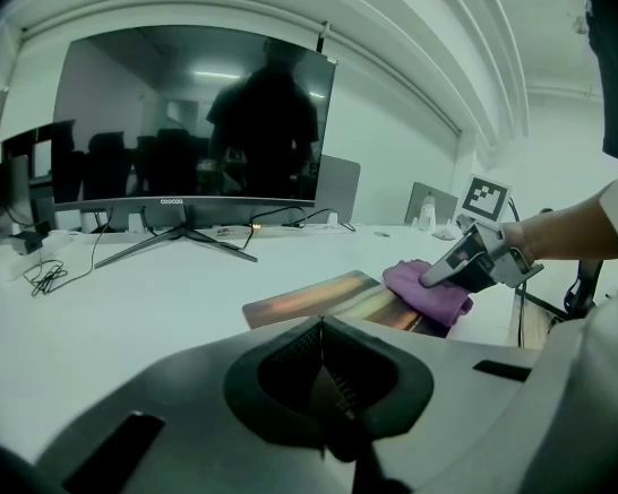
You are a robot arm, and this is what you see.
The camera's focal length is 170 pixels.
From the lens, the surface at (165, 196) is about 26 cm away.
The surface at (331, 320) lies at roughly 10 cm from the camera.
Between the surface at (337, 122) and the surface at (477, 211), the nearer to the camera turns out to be the surface at (477, 211).
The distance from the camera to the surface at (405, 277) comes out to 27 cm.
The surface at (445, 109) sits 93 cm from the camera.
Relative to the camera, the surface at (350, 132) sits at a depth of 78 cm.
